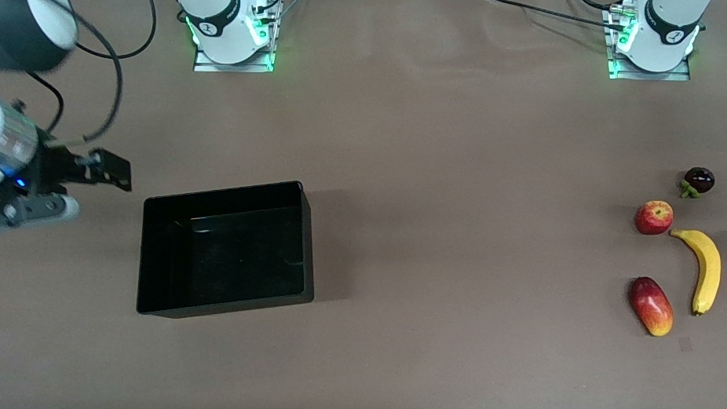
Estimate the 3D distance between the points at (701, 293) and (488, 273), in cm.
43.7
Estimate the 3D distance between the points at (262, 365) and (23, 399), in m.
0.466
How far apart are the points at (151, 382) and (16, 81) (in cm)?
84.3
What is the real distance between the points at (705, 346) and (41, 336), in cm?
135.6
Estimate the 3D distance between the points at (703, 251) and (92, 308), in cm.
128.8
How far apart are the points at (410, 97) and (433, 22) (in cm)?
22.9
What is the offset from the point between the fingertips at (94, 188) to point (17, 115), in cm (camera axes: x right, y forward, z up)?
4.6, -19.3, 5.8
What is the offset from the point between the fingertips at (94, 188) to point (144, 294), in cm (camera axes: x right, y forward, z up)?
-6.3, 23.6, -17.8
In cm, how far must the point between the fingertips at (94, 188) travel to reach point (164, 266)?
36.0
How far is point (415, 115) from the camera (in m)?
1.217
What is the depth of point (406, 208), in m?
1.143
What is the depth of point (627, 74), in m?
1.256
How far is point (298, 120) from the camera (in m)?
1.213
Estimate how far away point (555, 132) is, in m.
1.203
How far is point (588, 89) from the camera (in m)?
1.238
